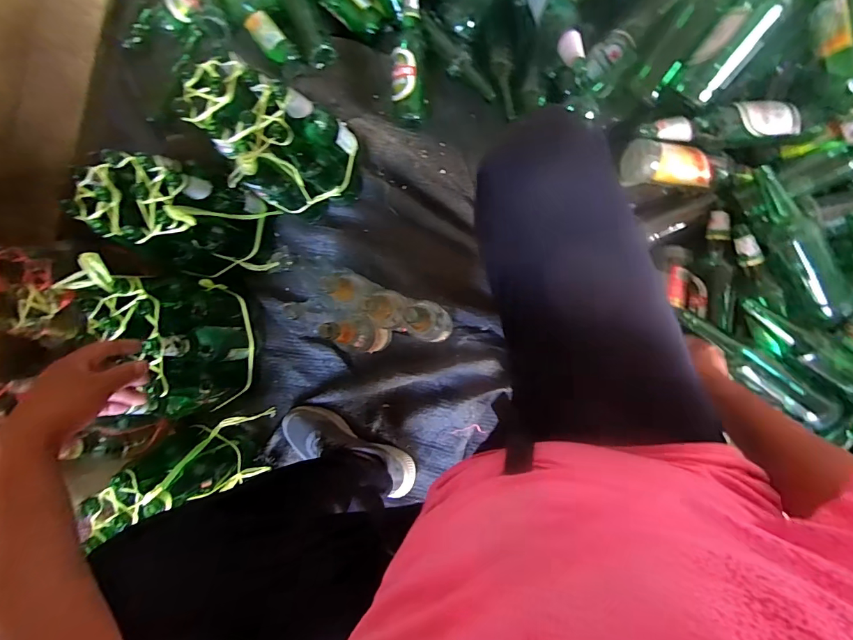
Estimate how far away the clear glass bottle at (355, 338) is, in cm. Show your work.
Edge pixels: (318, 332), (392, 338)
Physical size ~ 13.1 cm
Apparent size = sqrt((392 - 318)**2 + (338 - 332)**2) = 74 px
Focal length ~ 430 px
Distance = focal length * physical size / apparent size = 430 * 13.1 / 74 = 76.1 cm
